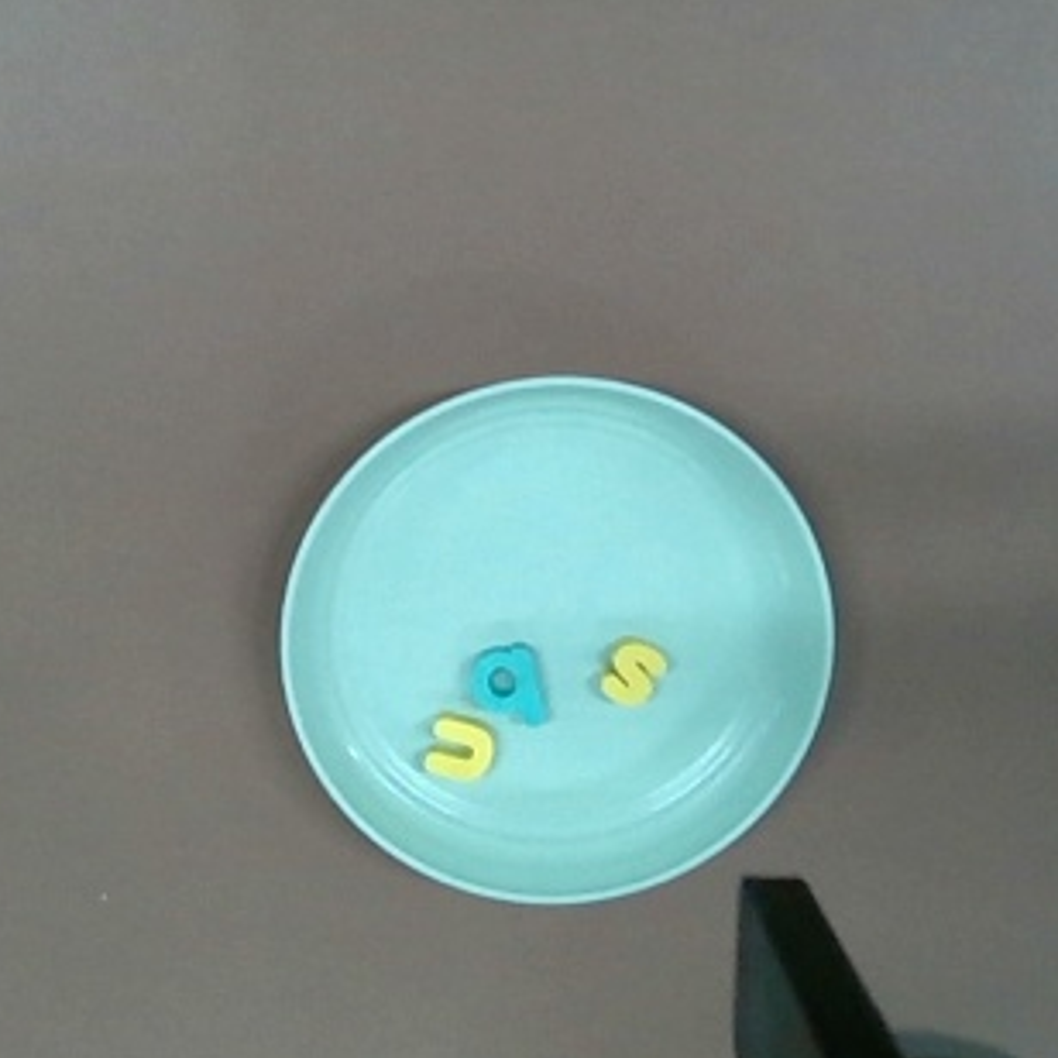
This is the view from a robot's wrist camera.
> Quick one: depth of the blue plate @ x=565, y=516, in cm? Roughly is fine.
49 centimeters
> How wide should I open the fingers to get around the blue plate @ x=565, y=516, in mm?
198 millimeters
